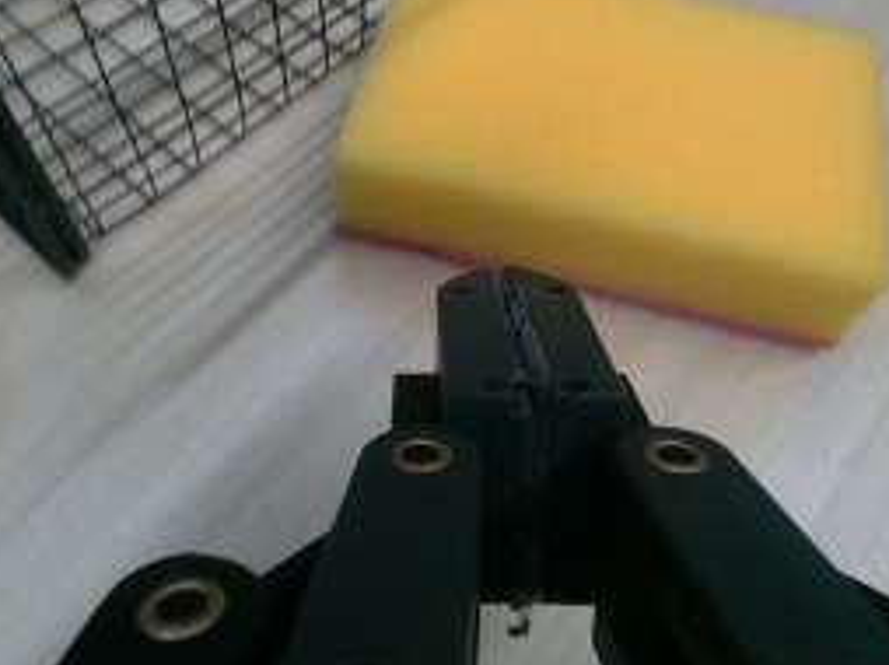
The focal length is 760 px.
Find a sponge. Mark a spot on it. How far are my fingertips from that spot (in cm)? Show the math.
Where the fingertips would meet: at (499, 330), depth ≈ 11.4 cm
Sponge: at (631, 176), depth ≈ 14.8 cm
Forward = object depth - fingertip depth = 14.8 - 11.4 = 3.4 cm
Right of the fingertips ≈ 2.9 cm
Down from the fingertips ≈ -2.8 cm
Distance = √(forward² + right² + down²) = √(3.4² + 2.9² + (-2.8)²) = 5.3 cm
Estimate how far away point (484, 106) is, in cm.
15.4
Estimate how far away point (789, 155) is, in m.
0.153
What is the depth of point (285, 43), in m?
0.199
